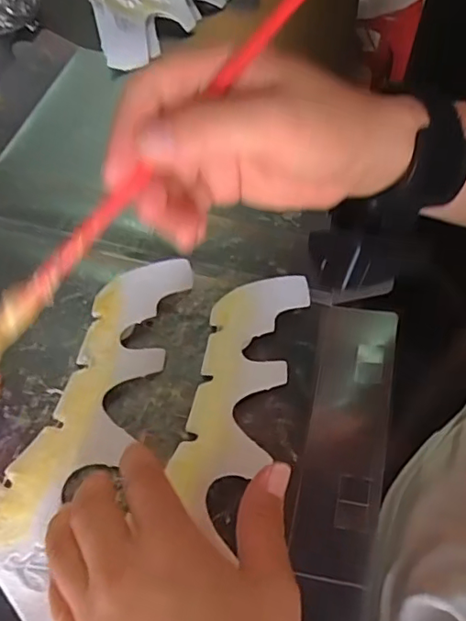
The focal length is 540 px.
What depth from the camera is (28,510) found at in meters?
0.275

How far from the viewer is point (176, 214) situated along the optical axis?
220mm

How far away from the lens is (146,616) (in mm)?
182

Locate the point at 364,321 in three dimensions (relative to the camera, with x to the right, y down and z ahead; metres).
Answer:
(0.088, 0.007, 0.356)

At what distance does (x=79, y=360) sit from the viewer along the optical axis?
1.073 feet

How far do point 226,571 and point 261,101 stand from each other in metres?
0.174

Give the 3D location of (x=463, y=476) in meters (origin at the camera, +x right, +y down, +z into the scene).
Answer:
(0.146, 0.105, 0.338)

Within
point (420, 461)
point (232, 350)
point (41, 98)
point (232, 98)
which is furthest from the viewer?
point (41, 98)

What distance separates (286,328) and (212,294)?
0.054 meters

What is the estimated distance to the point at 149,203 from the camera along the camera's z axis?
8.30 inches

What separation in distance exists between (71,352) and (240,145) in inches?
7.34

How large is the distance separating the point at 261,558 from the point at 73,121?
382mm

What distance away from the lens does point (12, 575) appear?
0.262 m

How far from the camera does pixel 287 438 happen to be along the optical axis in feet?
1.011

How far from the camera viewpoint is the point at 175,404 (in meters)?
0.316

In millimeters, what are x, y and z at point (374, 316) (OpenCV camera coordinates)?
(94, 4, 353)

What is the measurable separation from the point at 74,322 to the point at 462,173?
239 millimetres

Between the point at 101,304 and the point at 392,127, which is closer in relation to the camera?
the point at 392,127

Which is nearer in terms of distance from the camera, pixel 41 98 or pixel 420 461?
pixel 420 461

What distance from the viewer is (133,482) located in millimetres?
239

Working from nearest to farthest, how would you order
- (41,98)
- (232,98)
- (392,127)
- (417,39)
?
(232,98), (392,127), (41,98), (417,39)

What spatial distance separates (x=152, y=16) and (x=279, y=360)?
36.7 centimetres
